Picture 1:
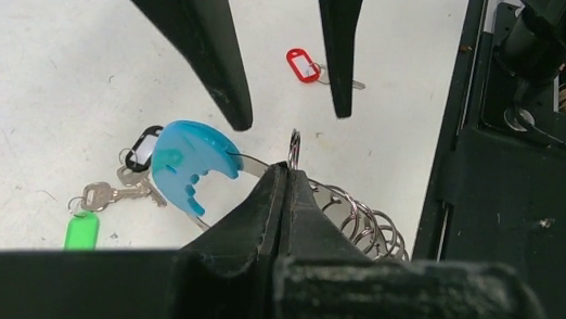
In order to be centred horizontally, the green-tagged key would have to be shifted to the right.
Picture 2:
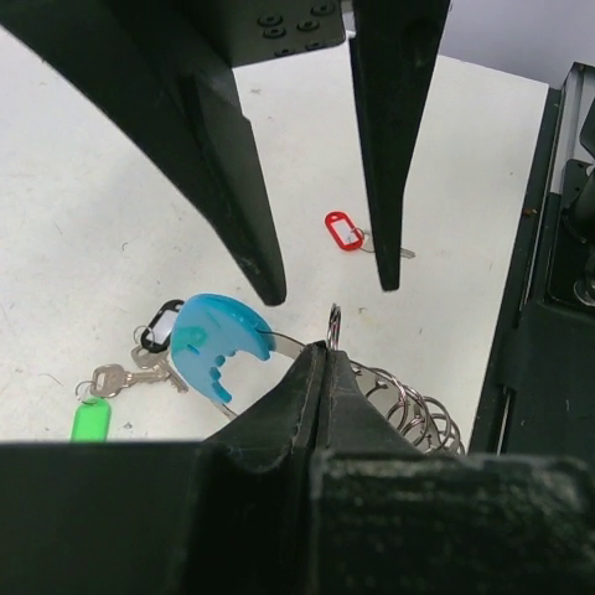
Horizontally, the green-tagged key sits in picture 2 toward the left.
